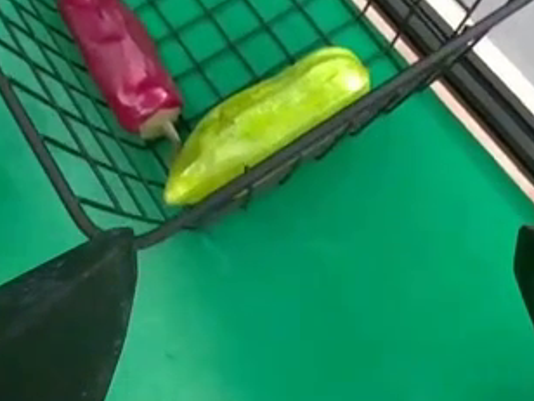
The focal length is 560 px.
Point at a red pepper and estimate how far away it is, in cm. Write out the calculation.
Location: (127, 72)
Edges: (88, 72), (150, 37)
Size in the image = √((150 - 88)² + (72 - 37)²) = 71 px
Actual size ≈ 4.1 cm
Distance from the camera = focal length × actual size / size in the image = 560 × 4.1 / 71 = 32.3 cm
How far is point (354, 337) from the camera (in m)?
0.306
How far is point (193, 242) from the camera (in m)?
0.322
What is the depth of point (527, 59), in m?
1.254
